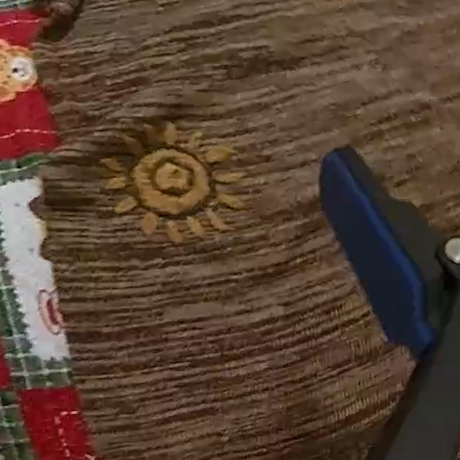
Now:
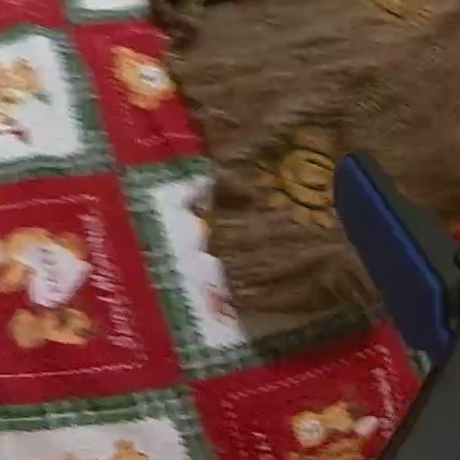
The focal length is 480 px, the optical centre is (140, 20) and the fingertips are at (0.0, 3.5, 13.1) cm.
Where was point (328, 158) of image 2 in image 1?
[192, 156]
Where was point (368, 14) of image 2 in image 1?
out of view
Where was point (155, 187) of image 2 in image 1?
out of view
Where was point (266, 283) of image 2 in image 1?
[95, 295]
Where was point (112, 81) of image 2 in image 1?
out of view
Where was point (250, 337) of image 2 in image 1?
[74, 349]
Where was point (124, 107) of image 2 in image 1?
out of view
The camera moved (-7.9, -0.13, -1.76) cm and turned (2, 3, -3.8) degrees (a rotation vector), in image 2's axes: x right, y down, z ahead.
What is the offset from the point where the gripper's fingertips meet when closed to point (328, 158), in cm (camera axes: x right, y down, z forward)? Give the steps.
In image 1: (192, 156)
Lens distortion: too large to triangulate
Estimated depth ~ 20.2 cm
Right of the camera ~ 8.6 cm
Down from the camera ~ 6.3 cm
Offset = (right, down, depth) - fingertips = (8.6, 6.3, 20.2) - (0.0, 3.5, 13.1) = (8.6, 2.8, 7.1) cm
Between the fingers? no
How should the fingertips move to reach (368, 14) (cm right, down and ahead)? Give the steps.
In image 1: out of view, so can't triangulate
Estimated depth ~ 28.2 cm
Right of the camera ~ 14.5 cm
Down from the camera ~ -0.4 cm
Offset = (right, down, depth) - fingertips = (14.5, -0.4, 28.2) - (0.0, 3.5, 13.1) = (14.5, -3.9, 15.1) cm
Between the fingers? no
